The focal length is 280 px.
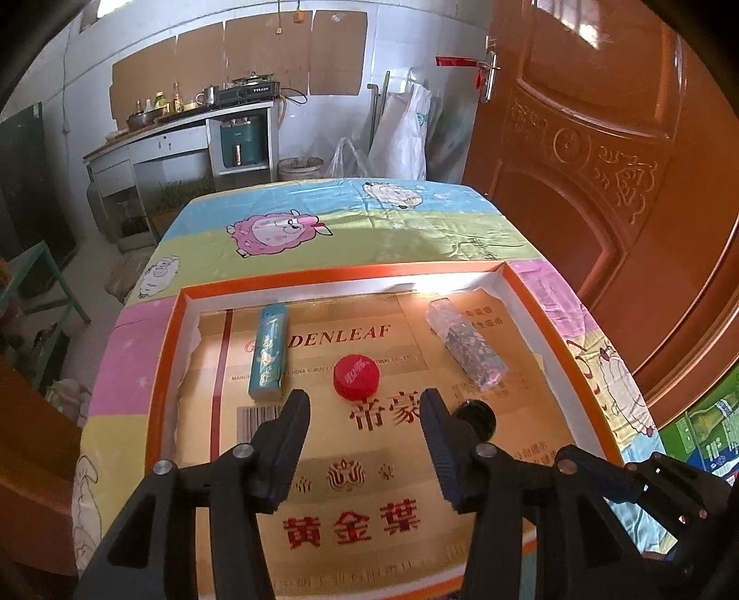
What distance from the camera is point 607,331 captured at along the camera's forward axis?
0.44 m

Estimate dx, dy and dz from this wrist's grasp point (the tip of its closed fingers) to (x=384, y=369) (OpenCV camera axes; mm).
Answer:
(13, -2, 67)

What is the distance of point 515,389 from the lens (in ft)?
0.63

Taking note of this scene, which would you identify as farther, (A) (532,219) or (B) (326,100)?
(B) (326,100)

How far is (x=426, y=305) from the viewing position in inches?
9.69

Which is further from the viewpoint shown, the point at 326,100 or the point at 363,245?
the point at 326,100

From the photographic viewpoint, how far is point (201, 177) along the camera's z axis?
1391 millimetres

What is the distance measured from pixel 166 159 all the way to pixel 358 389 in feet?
6.42

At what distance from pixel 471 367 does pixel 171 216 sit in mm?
1777

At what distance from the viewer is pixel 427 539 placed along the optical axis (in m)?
0.12

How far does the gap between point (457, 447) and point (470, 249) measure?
29.4cm

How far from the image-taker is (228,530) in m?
0.05

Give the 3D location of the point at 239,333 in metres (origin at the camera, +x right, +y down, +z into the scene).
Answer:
(-0.102, 0.009, 0.210)

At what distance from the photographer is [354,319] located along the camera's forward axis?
0.751ft

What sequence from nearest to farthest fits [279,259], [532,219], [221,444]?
1. [221,444]
2. [279,259]
3. [532,219]

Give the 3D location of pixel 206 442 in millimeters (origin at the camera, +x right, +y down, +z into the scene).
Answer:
(-100, 75, 145)

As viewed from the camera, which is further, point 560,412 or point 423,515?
point 560,412

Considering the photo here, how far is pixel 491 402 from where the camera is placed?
0.18 meters

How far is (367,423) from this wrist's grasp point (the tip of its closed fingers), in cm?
4.7

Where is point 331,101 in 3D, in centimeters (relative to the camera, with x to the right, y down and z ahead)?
(-23.0, -142.1, 140.4)

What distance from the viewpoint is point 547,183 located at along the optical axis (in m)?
0.53

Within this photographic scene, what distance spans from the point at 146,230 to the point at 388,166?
4.998 feet

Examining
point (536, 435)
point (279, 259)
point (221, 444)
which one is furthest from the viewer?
point (279, 259)

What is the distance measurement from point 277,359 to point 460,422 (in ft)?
0.42

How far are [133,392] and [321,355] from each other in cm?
16.0

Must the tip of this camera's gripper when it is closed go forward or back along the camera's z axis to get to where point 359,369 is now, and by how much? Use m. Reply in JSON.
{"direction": "forward", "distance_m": 0.048}

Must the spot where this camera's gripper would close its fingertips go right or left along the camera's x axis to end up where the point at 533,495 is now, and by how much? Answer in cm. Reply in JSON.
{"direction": "right", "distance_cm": 4.9}
